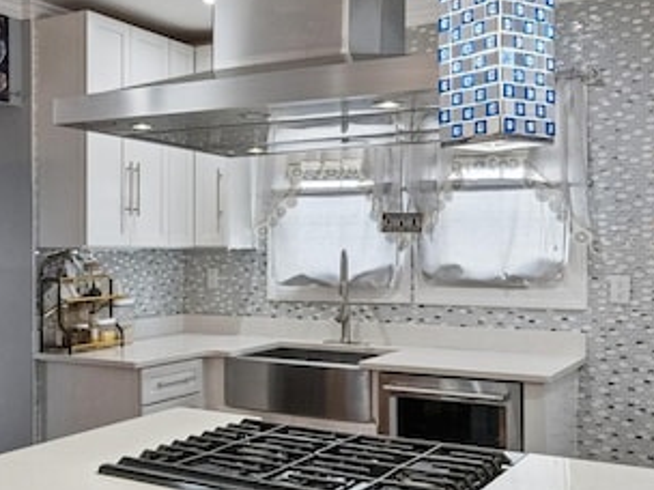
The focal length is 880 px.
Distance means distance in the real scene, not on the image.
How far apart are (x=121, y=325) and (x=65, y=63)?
4.26 ft

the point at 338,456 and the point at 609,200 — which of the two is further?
the point at 609,200

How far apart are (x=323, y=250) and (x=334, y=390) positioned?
3.05ft

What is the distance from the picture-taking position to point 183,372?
3.96 m

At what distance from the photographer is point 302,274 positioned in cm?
446

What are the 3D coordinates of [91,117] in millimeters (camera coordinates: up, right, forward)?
(318, -587, 2156)

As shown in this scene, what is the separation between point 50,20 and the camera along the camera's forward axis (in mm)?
3963

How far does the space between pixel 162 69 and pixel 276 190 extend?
2.74 feet

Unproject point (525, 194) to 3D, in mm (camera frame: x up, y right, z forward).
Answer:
(219, 861, 3895)

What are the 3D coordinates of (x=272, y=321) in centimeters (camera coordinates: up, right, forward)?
(-40, -29, 461)

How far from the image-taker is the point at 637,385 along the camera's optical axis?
370 centimetres

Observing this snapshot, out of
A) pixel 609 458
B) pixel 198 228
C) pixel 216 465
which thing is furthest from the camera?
pixel 198 228

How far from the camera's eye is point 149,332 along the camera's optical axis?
15.2 feet

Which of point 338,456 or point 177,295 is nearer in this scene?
point 338,456

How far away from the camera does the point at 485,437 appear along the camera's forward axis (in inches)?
133

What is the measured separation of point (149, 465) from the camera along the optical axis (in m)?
1.87

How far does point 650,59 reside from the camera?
369 cm

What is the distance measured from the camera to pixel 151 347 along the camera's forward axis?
4.20 metres

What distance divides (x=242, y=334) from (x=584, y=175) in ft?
6.40

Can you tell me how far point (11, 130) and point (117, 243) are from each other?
0.72 meters

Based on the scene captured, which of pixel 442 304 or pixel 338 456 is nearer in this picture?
pixel 338 456

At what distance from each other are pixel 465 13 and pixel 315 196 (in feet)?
9.33

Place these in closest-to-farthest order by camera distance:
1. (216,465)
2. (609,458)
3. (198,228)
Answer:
(216,465) < (609,458) < (198,228)
